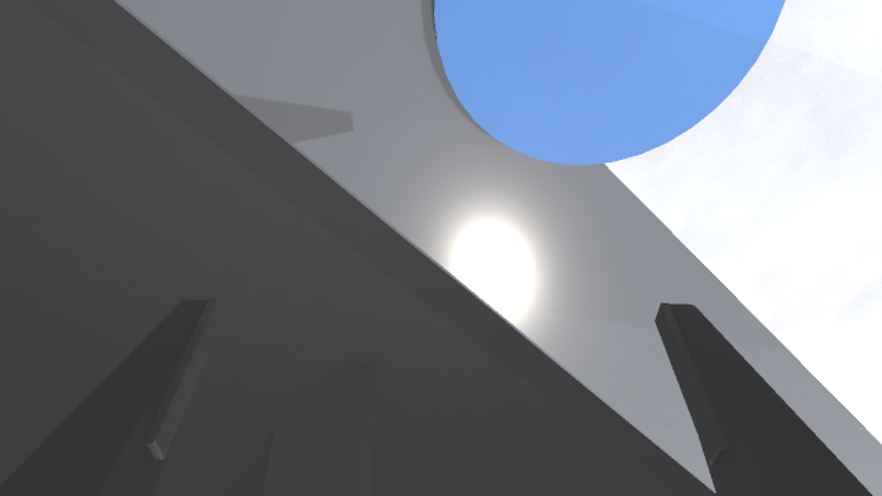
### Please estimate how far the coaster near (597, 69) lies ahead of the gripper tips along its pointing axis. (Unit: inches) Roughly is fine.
Roughly 3 in ahead of the tips.

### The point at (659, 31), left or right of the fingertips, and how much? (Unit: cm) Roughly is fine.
Looks like 6 cm right.

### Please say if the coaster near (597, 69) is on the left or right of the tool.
Looks like right.

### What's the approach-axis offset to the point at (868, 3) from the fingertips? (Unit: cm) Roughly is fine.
10 cm from the fingertips.

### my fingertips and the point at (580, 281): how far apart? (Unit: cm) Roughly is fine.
I estimate 12 cm.

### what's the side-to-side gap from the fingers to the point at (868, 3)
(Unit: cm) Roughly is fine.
Roughly 13 cm right.

